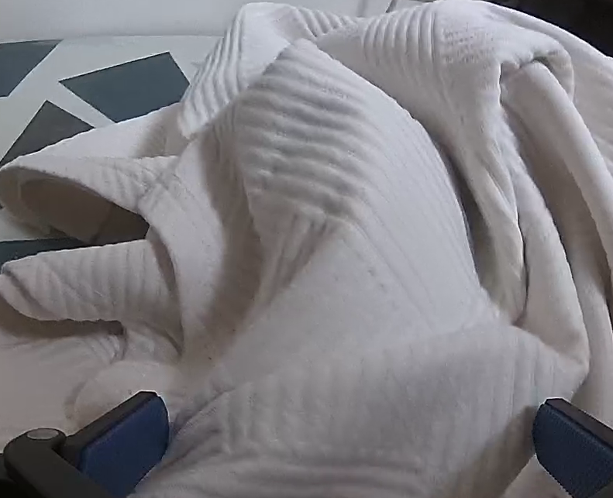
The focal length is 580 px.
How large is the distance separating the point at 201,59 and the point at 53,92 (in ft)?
0.482

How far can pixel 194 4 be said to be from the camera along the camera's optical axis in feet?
1.738

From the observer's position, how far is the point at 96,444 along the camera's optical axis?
0.342ft

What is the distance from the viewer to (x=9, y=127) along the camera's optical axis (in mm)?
351

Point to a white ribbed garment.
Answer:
(349, 234)

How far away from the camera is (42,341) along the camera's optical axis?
0.216 metres

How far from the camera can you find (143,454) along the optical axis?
4.79 inches

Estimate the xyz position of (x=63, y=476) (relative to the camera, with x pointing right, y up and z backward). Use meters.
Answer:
(-0.040, -0.036, -0.082)

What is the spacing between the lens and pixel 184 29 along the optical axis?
543 mm

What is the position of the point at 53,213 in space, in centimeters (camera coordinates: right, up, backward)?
(-12.7, 1.8, -27.1)

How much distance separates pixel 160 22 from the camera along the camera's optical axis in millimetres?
528

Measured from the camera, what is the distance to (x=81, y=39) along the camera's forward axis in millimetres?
485
